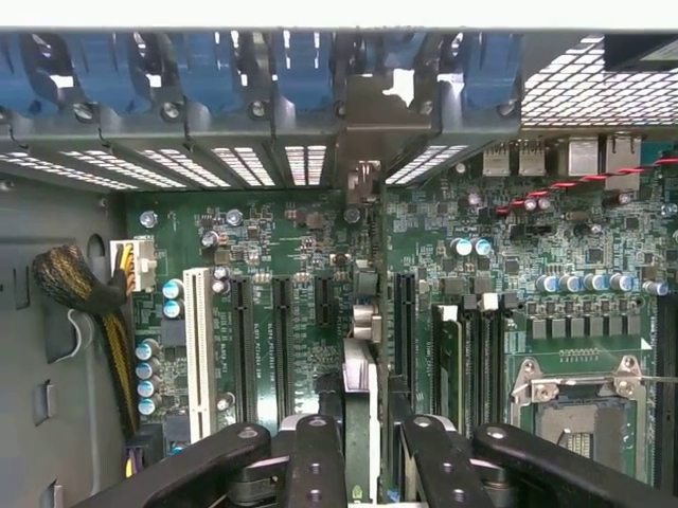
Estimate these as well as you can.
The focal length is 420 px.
The distance between the lens and the green board @ [306, 255] is 21.0 cm.
The distance between the lens and point [253, 274] is 20.9 cm.
The distance between the lens and point [461, 418] is 21.0 cm.
The distance between the lens and point [671, 176] is 22.1 cm.
The distance between the lens and point [665, 351] is 22.4 cm.
The distance between the lens and point [265, 260] is 20.9 cm.
